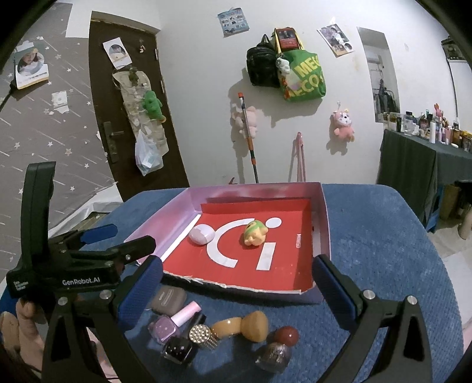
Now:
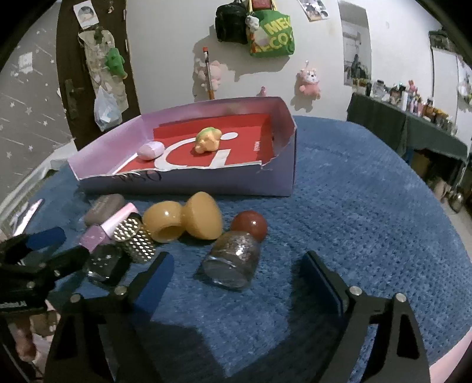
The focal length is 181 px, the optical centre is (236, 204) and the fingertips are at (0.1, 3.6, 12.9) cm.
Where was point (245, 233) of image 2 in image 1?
[283, 344]
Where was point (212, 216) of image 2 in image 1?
[263, 329]
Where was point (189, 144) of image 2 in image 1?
[237, 228]
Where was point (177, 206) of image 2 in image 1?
[238, 319]
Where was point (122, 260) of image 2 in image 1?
[193, 349]
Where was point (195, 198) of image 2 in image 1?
[252, 316]
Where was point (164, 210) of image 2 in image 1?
[227, 321]
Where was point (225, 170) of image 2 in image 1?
[272, 294]
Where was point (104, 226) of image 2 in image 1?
[173, 318]
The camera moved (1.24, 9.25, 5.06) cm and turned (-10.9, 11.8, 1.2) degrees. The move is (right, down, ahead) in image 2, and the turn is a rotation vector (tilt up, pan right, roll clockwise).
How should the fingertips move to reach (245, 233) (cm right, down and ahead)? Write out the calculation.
In image 1: (283, 344)
Lens distortion: too large to triangulate
Depth: about 11.5 cm
Right of the camera = (x - centre x) * depth / focal length = (245 - 236) * 11.5 / 181 = 0.6 cm
Down from the camera = (y - centre y) * depth / focal length = (233 - 204) * 11.5 / 181 = 1.8 cm
Offset = (right, down, depth) - fingertips = (0.6, 1.8, 11.5) - (0.1, 3.6, 12.9) = (0.5, -1.8, -1.4) cm
Is that point where the fingertips would close? no
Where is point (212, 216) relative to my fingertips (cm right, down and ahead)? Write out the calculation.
In image 1: (263, 329)
Lens distortion: too large to triangulate
Depth: about 13.3 cm
Right of the camera = (x - centre x) * depth / focal length = (212 - 236) * 13.3 / 181 = -1.8 cm
Down from the camera = (y - centre y) * depth / focal length = (216 - 204) * 13.3 / 181 = 0.9 cm
Offset = (right, down, depth) - fingertips = (-1.8, 0.9, 13.3) - (0.1, 3.6, 12.9) = (-1.9, -2.7, 0.4) cm
Is that point where the fingertips would close? no
